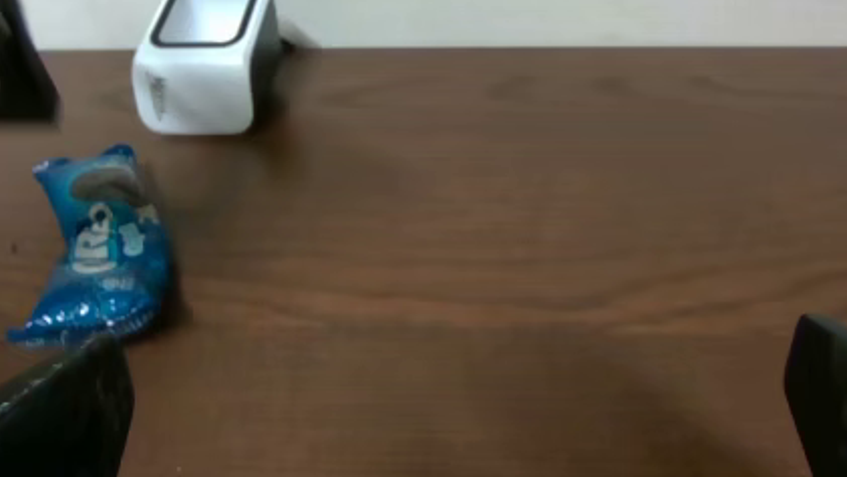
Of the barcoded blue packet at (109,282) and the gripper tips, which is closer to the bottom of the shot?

The gripper tips are nearer the bottom of the shot than the barcoded blue packet at (109,282).

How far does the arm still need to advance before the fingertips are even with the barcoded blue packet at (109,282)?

Roughly 187 millimetres ahead of the tips.

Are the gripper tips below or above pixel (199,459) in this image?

In the image, the gripper tips are above pixel (199,459).

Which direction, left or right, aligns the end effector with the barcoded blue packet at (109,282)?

Going by the photo, left.

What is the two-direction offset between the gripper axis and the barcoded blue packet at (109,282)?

Shift 165 millimetres left and 121 millimetres down.

